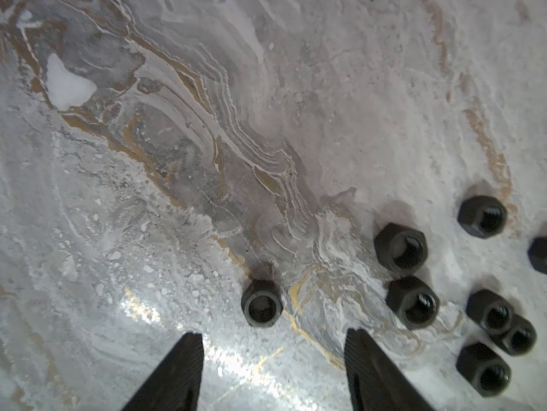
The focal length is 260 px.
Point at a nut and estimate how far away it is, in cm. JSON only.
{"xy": [411, 299], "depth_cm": 12.8}
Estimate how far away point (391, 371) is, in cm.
6.7
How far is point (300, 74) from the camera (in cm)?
11.7
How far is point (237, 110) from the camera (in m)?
0.116
